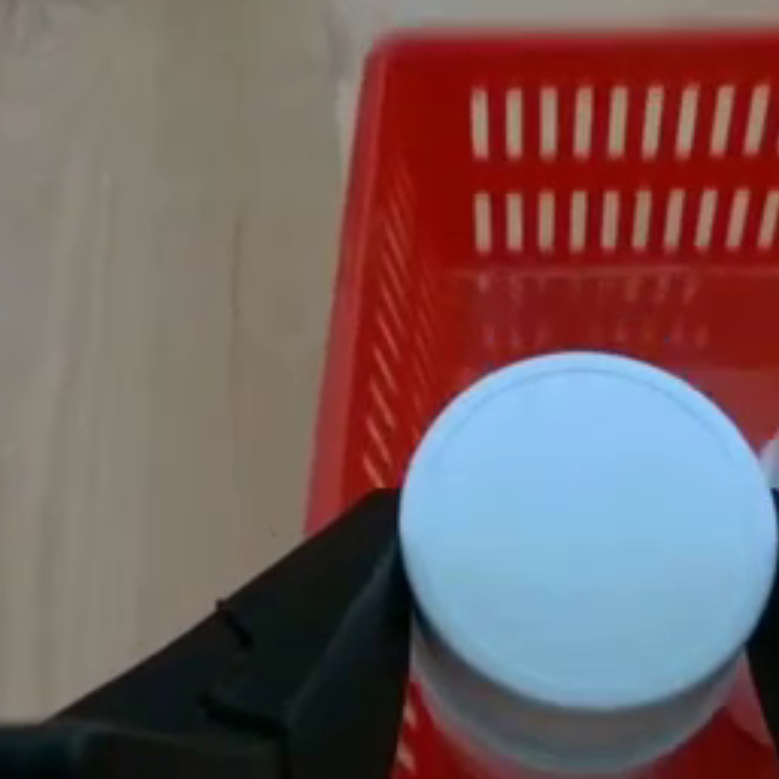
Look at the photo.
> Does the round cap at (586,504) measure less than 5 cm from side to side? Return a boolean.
True
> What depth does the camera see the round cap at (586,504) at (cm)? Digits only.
9.0
